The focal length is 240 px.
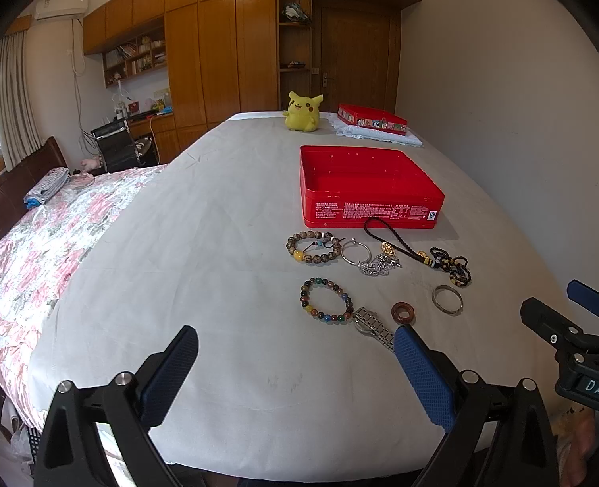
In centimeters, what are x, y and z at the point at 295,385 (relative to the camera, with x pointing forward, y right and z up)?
(20.6, -0.3, -13.6)

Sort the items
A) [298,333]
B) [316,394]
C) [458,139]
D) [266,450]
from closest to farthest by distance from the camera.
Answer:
1. [266,450]
2. [316,394]
3. [298,333]
4. [458,139]

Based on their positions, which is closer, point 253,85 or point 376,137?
point 376,137

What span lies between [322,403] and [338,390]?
20mm

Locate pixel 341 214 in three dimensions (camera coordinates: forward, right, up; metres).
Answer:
(0.380, 0.066, 0.046)

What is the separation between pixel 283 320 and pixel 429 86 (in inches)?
91.24

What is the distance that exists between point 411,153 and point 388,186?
1.110ft

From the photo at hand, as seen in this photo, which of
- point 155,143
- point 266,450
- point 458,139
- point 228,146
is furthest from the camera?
point 155,143

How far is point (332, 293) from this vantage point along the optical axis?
0.963ft

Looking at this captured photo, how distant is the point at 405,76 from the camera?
6.601 feet

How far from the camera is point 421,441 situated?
0.152 metres

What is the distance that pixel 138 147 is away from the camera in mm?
1930

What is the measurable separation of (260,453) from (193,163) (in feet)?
2.248

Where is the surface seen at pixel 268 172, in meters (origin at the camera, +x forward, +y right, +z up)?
(0.555, -0.072, 0.166)

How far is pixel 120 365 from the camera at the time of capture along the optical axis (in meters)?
0.201

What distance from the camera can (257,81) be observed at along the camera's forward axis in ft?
6.154

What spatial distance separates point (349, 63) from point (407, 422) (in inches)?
118.91

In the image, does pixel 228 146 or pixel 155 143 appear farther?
pixel 155 143

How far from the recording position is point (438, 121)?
1582mm

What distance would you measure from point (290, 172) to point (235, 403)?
491 millimetres

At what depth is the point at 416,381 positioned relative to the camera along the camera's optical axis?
7.9cm

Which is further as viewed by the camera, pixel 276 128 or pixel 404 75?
pixel 404 75

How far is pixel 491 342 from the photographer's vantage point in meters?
0.224
